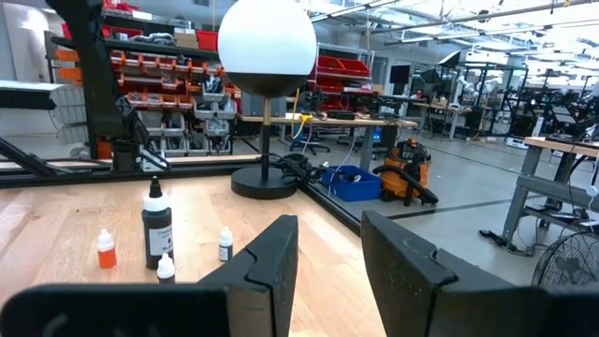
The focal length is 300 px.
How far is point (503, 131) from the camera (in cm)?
510.5
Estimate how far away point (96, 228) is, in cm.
47.2
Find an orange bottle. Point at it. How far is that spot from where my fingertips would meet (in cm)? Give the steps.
Where the fingertips would meet: pixel (331, 221), depth ≈ 10.9 cm
Orange bottle: pixel (107, 252), depth ≈ 38.2 cm
Forward = object depth - fingertip depth = 38.2 - 10.9 = 27.3 cm
Right of the fingertips ≈ -25.8 cm
Down from the fingertips ≈ 8.6 cm
Total distance = sqrt(forward^2 + right^2 + down^2) = sqrt(27.3^2 + (-25.8)^2 + 8.6^2) = 38.5 cm
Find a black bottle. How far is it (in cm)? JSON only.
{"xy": [156, 215], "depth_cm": 37.2}
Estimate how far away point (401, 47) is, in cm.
530.7
